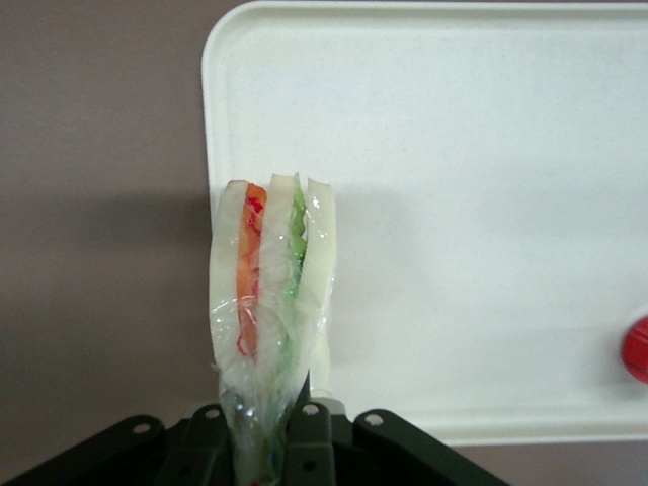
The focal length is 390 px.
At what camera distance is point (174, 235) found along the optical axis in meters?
0.243

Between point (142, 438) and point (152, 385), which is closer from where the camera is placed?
point (142, 438)

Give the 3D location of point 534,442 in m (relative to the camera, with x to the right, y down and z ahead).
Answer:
(0.149, 0.140, 0.281)

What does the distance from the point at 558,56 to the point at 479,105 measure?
0.053 m

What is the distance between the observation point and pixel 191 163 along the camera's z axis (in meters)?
0.234

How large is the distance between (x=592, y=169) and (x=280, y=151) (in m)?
0.195

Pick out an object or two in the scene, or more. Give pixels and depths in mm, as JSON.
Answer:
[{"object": "sandwich", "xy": [270, 303], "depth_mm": 133}]

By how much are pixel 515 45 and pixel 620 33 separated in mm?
61

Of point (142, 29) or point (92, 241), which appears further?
point (92, 241)

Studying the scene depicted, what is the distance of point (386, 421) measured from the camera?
0.356 feet

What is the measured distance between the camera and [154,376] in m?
0.263

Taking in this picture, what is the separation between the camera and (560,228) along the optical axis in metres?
0.252

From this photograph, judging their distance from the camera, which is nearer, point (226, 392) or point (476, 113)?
point (226, 392)

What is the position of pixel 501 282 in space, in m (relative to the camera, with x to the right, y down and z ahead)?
(0.115, 0.023, 0.258)

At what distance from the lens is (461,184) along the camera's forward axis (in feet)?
0.798

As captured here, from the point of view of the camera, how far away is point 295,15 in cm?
21.7

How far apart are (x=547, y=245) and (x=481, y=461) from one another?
0.164 m

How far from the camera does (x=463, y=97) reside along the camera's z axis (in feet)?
0.763
